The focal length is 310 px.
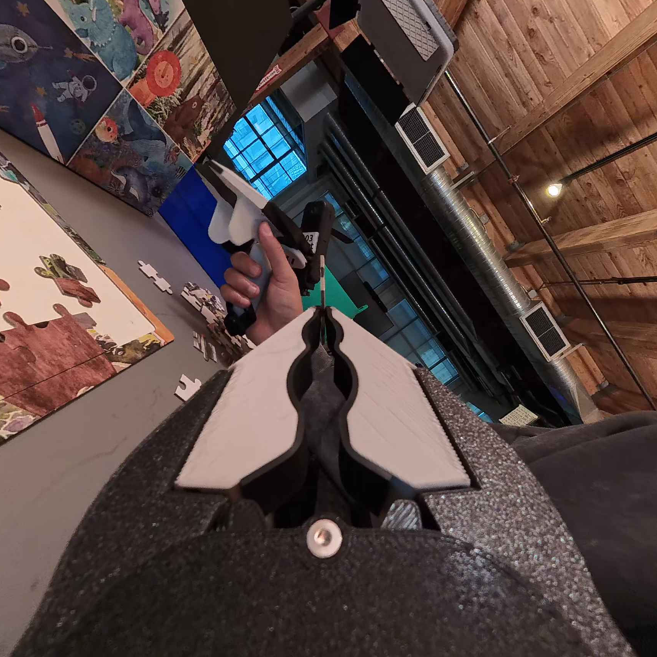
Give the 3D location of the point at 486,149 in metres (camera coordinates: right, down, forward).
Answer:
(1.739, -1.945, 3.451)

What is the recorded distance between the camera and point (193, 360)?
0.313 m

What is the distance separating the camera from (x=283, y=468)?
2.64 inches

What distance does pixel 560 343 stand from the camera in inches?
149.40

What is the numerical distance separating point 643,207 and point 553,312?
1.881 meters

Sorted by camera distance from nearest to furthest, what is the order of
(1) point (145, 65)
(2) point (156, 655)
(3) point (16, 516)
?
(2) point (156, 655)
(3) point (16, 516)
(1) point (145, 65)

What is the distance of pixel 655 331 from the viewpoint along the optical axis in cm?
317.7

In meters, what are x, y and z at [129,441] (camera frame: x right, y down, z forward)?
(-0.117, 0.068, 0.180)

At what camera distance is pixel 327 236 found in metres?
0.433

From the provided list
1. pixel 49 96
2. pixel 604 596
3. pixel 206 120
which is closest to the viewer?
pixel 604 596

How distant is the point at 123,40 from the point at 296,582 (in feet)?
1.564

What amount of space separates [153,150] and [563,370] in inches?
185.42

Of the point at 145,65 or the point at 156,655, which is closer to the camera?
the point at 156,655

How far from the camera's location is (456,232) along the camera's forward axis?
12.616ft

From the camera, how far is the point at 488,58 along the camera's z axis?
3.053m

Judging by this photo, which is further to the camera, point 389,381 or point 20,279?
point 20,279

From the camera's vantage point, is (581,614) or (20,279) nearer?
(581,614)

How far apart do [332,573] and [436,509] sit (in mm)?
24

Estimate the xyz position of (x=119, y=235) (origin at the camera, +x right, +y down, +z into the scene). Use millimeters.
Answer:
(-239, -105, 358)

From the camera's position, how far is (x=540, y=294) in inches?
169.95

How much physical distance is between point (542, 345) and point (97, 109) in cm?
453.8

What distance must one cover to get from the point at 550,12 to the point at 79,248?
364.3cm

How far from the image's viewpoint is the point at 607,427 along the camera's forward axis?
31.9 cm
